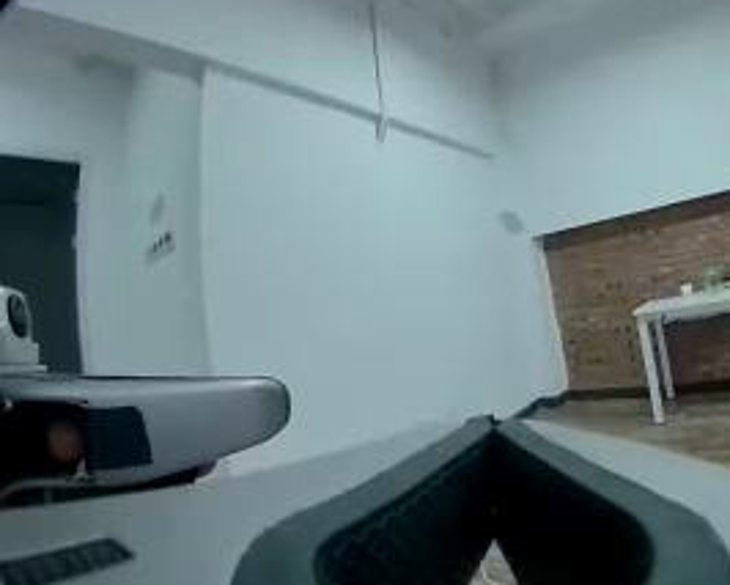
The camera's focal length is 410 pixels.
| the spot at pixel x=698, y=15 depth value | 77 in |
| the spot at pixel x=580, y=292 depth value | 122 in |
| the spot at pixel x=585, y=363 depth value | 124 in |
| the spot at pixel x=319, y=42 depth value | 86 in |
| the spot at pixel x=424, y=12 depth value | 110 in |
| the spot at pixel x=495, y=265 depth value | 125 in |
